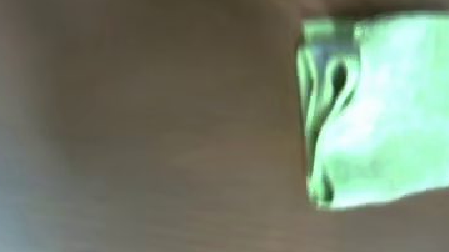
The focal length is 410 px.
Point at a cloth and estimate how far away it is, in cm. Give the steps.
Position in the image: (385, 67)
Opposite edges: (385, 17), (397, 199)
Size in the image = sqrt((397 - 385)^2 + (199 - 17)^2) = 182 px
Real size ≈ 14.1 cm
Distance from the camera = focal length * real size / size in the image = 410 * 14.1 / 182 = 31.8 cm
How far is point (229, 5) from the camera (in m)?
0.250
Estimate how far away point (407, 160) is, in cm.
32.6
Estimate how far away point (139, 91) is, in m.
0.230
